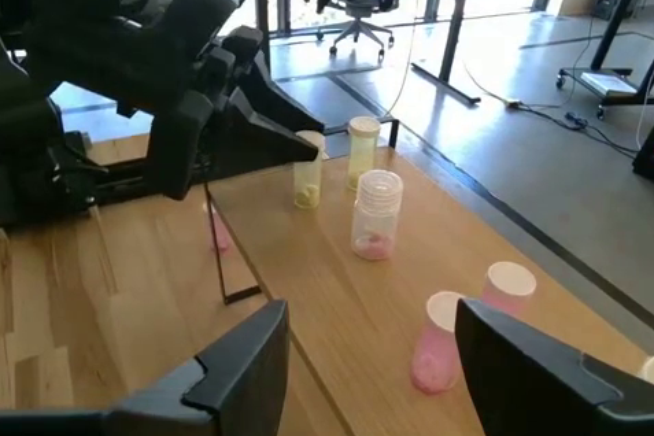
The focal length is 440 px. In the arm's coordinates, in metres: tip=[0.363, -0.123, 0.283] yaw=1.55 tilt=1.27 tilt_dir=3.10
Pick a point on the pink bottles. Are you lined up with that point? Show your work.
Pink bottles: at (435, 343)
Spot straight below the gripper: below the image
Gap right in the image ≈ 0.046 m
Gap up in the image ≈ 0.072 m
Image right, in the arm's axes = (cos(yaw), sin(yaw)) = (cos(1.55), sin(1.55)) = (0.021, 1.000)
Image up, in the arm's axes = (-sin(yaw), cos(yaw)) = (-1.000, 0.021)
Move = gap right · image right + gap up · image up = 0.046 · (0.021, 1.000) + 0.072 · (-1.000, 0.021) = (-0.071, 0.048) m
Target = tip + move = (0.363, -0.123) + (-0.071, 0.048) = (0.292, -0.075) m
Length of the move = √((-0.071)² + 0.048²) = 0.086 m
Lined up (within 0.02 m)? 0.086 ≥ 0.02, so no
